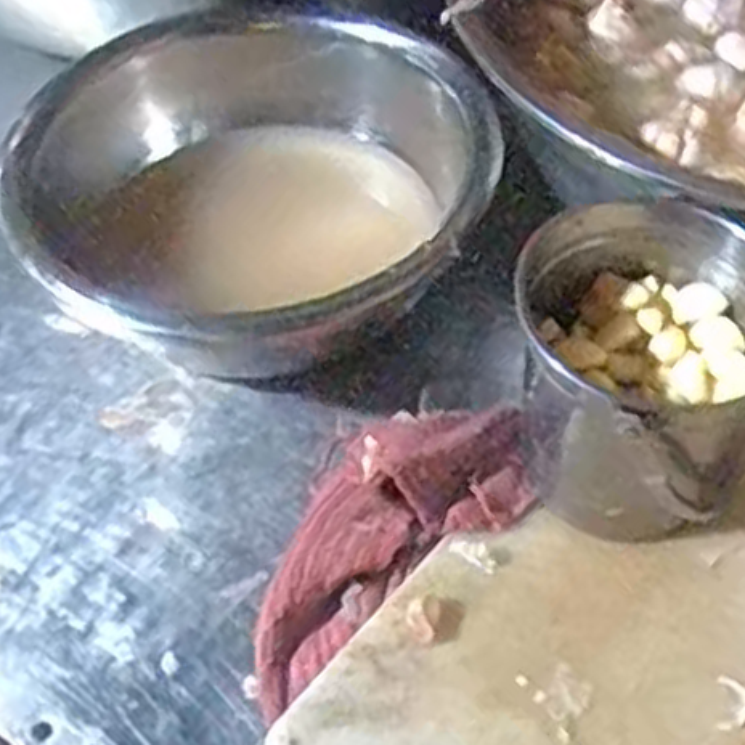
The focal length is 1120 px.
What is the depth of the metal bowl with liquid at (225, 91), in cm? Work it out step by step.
Endpoints: (0, 185), (498, 185)
Actual size ≈ 31.6 cm
Apparent size = 498 - 0 = 498 px
Depth = focal length * actual size / apparent size = 1120 * 31.6 / 498 = 71.1 cm
